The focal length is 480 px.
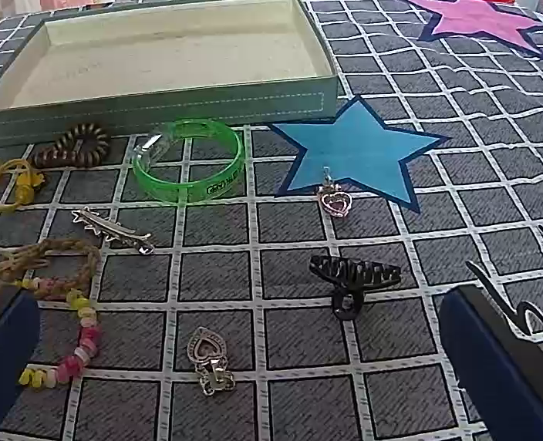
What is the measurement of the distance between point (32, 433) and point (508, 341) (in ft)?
0.64

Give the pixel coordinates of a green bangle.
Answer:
(190,159)

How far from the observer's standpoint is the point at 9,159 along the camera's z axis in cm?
32.5

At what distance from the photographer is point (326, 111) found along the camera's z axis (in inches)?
13.73

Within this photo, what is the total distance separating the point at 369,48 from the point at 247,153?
0.20m

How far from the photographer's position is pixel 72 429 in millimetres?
185

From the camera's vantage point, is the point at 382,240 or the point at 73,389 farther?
the point at 382,240

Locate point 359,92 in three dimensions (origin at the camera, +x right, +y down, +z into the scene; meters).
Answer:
(0.074, -0.106, 0.383)

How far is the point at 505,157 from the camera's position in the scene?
0.32m

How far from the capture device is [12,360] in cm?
8.7

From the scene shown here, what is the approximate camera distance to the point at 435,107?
0.36 metres

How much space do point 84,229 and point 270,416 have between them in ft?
0.52

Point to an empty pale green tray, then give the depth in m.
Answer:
[164, 112], 0.333 m

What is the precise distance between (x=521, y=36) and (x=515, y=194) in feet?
1.01

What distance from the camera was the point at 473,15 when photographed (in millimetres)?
515

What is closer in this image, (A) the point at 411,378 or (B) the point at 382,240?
(A) the point at 411,378

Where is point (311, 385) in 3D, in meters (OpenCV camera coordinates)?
(0.018, 0.075, 0.205)

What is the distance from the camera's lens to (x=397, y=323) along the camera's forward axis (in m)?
0.23

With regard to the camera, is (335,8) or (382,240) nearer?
(382,240)
